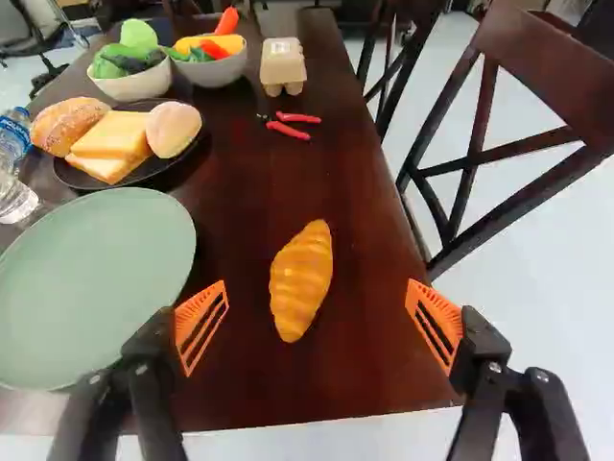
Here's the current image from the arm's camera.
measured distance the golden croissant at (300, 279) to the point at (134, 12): 2645 mm.
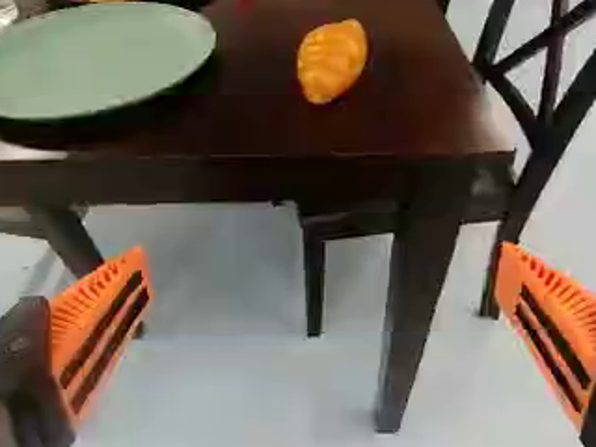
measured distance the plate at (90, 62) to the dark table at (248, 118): 193 mm.
